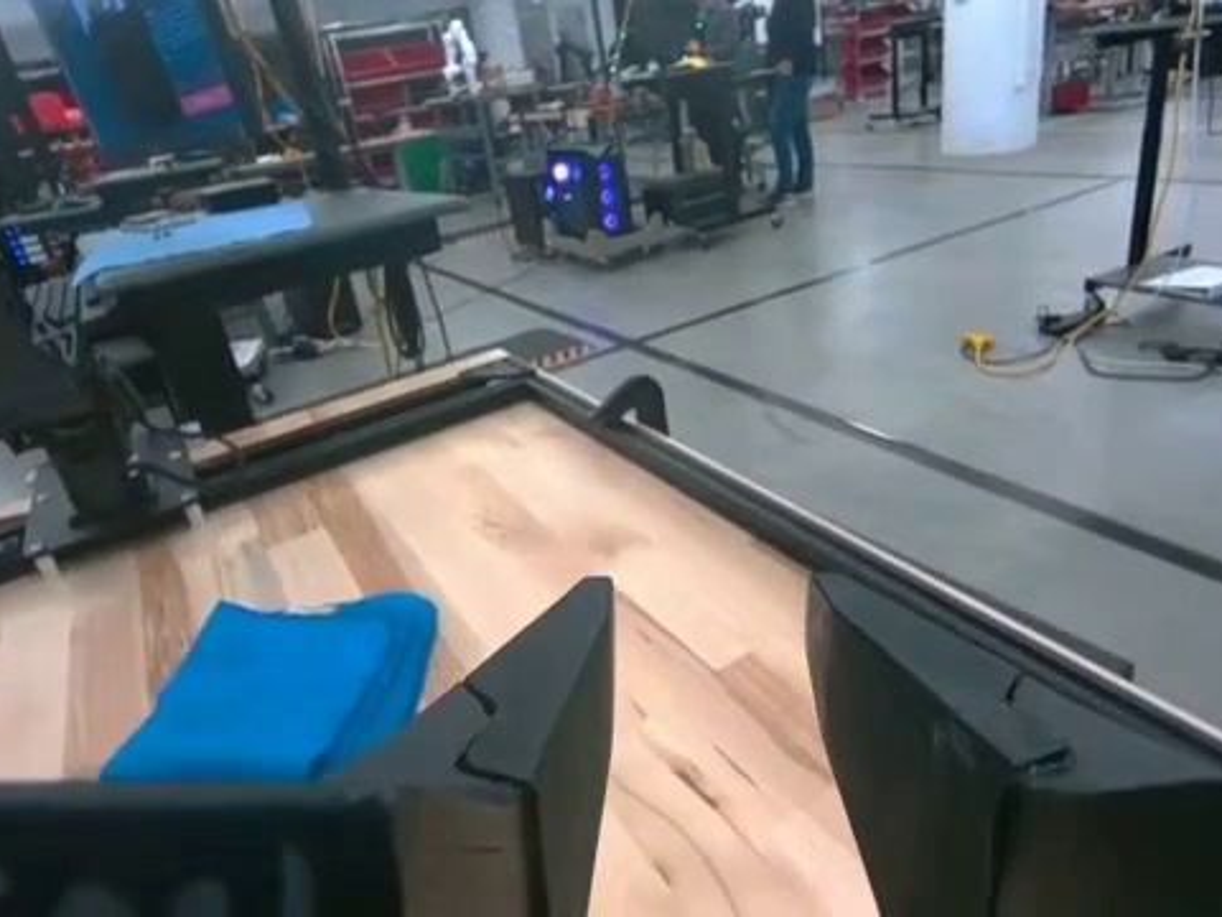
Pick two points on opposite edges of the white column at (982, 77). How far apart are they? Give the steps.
Real size: about 62.6 cm
Opposite edges: (946, 76), (1042, 79)
Size in the image = sqrt((1042 - 946)^2 + (79 - 76)^2) = 96 px
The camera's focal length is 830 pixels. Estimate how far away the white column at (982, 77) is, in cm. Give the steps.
Depth = focal length * real size / size in the image = 830 * 62.6 / 96 = 541.2 cm
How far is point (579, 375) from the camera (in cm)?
345.4
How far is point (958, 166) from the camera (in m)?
5.868
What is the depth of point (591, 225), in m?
4.989
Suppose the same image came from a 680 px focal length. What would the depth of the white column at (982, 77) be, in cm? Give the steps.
Depth = focal length * real size / size in the image = 680 * 62.6 / 96 = 443.4 cm
